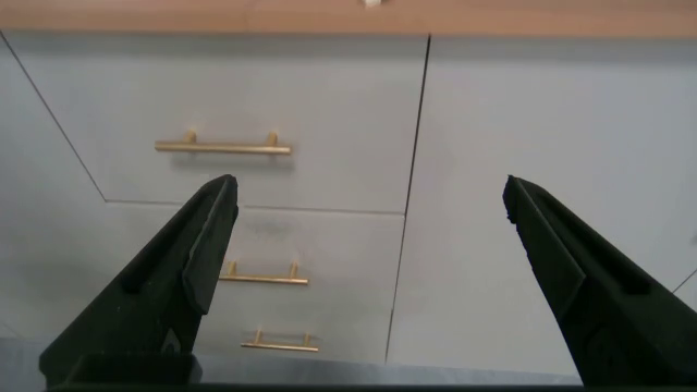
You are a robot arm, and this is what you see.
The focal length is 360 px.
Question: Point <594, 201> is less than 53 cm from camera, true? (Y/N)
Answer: Y

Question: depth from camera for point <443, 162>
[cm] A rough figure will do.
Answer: 37 cm

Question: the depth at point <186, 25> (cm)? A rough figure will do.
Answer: 27 cm

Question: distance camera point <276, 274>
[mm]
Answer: 527 mm

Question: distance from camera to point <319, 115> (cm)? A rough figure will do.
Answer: 34 cm

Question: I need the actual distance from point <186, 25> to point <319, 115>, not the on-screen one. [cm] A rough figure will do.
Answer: 13 cm

